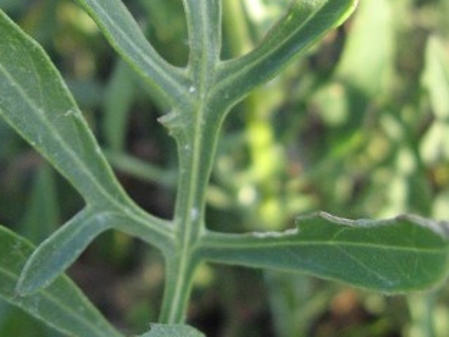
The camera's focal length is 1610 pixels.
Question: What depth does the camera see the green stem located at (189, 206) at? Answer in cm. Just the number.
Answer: 17.5

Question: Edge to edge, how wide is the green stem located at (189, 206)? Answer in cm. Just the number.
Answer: 0.3

